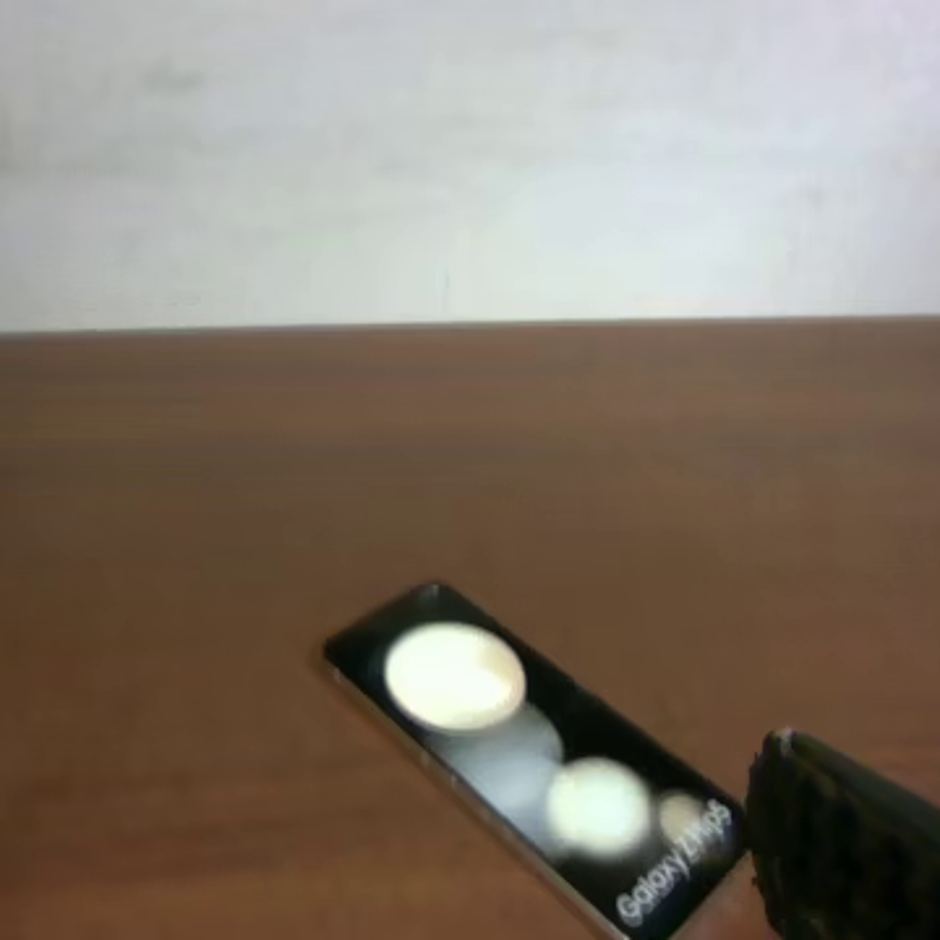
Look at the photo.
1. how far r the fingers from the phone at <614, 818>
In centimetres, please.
Measured from the fingertips, the phone at <614, 818> is 23.3 cm away.
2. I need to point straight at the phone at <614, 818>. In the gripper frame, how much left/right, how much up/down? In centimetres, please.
The in-plane displacement from the gripper axis to the phone at <614, 818> amounts to 8.6 cm right and 16.6 cm down.
